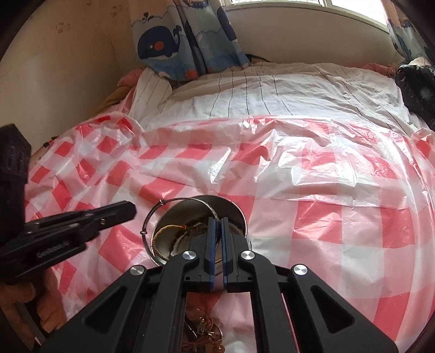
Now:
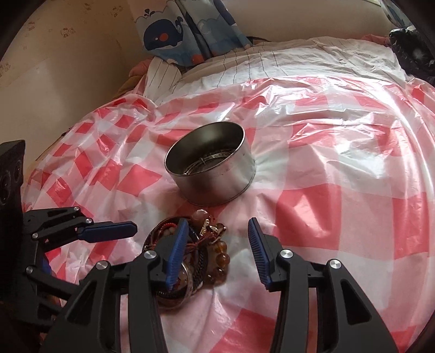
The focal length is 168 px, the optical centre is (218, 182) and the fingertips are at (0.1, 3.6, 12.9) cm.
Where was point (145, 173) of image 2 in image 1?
[128, 238]
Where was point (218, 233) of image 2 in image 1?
[216, 339]
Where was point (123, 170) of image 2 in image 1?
[104, 231]
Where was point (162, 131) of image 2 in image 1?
[146, 179]
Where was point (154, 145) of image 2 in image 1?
[137, 200]
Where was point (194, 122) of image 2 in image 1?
[183, 172]
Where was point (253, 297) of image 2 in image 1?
out of view
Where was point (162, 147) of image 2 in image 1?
[146, 202]
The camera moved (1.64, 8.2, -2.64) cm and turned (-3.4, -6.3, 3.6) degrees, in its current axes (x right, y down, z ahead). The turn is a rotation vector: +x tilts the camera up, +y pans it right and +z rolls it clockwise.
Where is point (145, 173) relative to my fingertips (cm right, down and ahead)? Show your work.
Match in image 1: (128, 238)
Lens distortion: too large to triangulate
Depth by eye ~ 23.3 cm
Right of the camera ~ -11.0 cm
Down from the camera ~ -1.2 cm
Offset = (right, down, depth) - fingertips = (-11.0, -1.2, 23.3) - (0.1, 3.6, 12.9) = (-11.1, -4.8, 10.4) cm
Is that point where the fingertips would close? no
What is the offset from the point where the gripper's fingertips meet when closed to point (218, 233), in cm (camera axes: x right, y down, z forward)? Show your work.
Match in image 1: (216, 339)
Lens distortion: too large to triangulate
Depth by eye ~ 13.1 cm
Right of the camera ~ 0.0 cm
Down from the camera ~ 4.2 cm
Offset = (right, down, depth) - fingertips = (0.0, 4.2, 13.1) - (0.1, 3.6, 12.9) = (-0.1, 0.6, 0.2) cm
Is that point where the fingertips would close? yes
